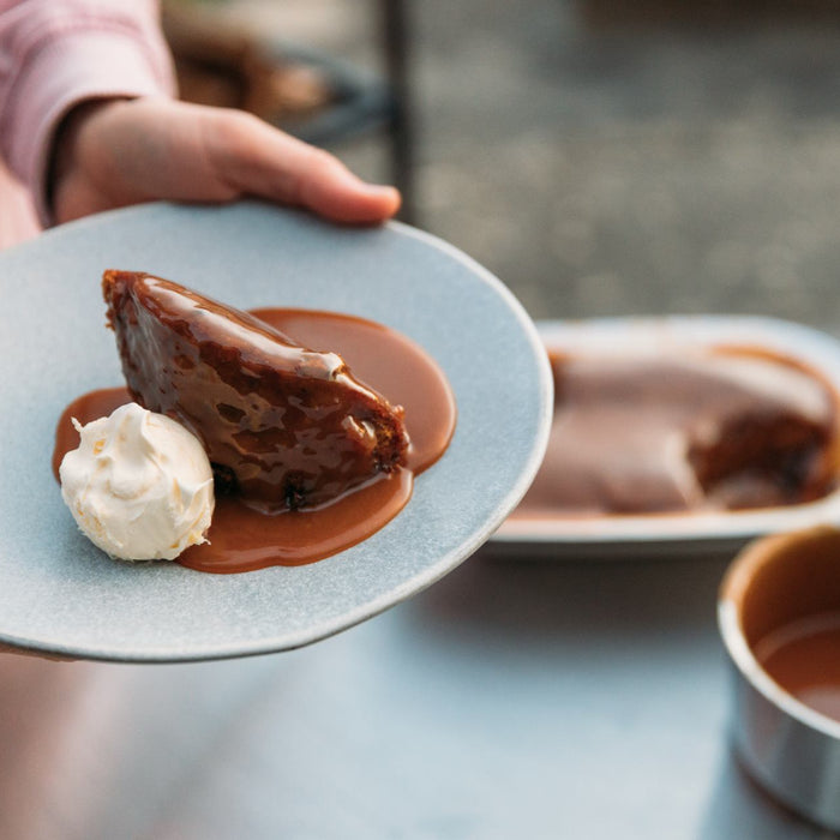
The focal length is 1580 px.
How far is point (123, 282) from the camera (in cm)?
55.3
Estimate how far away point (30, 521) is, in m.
0.538
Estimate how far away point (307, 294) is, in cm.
60.3
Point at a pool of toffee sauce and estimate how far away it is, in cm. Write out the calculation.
Position in the image: (348, 510)
Edges: (57, 474), (445, 381)
Size in the image = sqrt((445 - 57)**2 + (474 - 381)**2) = 399 px
Real size ~ 14.0 cm
Depth = focal length * real size / size in the image = 1580 * 14.0 / 399 = 55.4 cm
